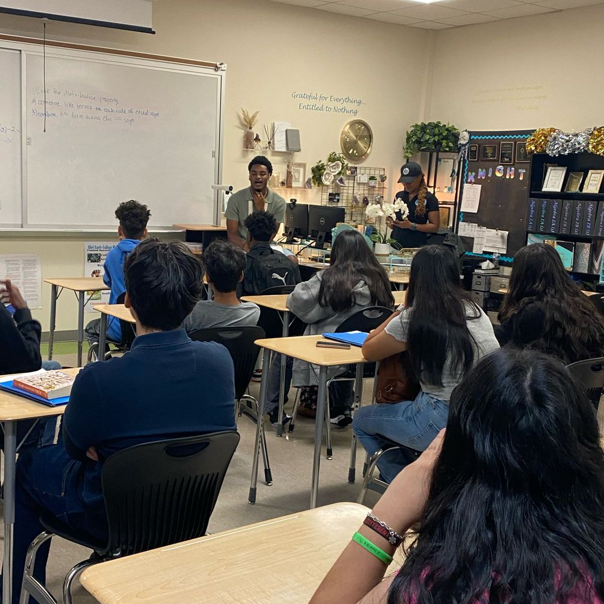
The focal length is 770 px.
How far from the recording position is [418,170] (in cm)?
698

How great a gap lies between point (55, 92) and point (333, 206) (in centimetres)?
260

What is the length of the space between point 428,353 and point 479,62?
19.6ft

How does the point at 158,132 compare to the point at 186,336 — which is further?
the point at 158,132

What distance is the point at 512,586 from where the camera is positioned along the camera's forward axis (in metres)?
0.87

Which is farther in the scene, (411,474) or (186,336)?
(186,336)

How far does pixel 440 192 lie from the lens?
8461mm

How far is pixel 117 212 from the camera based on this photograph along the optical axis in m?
4.87

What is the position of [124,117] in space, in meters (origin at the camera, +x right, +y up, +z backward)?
(-1.51, 1.57, -6.54)

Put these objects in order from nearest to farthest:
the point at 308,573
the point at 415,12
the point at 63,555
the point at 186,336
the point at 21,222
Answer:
1. the point at 308,573
2. the point at 186,336
3. the point at 63,555
4. the point at 21,222
5. the point at 415,12

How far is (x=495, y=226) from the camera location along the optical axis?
764 cm

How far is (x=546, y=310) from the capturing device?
329 centimetres

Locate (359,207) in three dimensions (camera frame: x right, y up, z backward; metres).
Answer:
(0.61, 1.00, -8.22)

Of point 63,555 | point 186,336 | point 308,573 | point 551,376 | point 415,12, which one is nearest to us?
point 551,376

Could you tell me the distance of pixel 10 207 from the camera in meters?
6.12

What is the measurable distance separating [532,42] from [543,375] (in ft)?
23.9

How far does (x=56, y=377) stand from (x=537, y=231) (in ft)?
18.8

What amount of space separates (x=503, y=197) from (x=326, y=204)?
1.76 meters

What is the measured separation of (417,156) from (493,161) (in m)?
1.13

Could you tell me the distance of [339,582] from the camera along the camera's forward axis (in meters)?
1.02

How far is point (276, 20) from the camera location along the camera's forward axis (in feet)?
24.1

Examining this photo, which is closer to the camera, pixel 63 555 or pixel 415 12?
pixel 63 555

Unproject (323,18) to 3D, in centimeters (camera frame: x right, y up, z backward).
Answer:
(21, 279, -765)
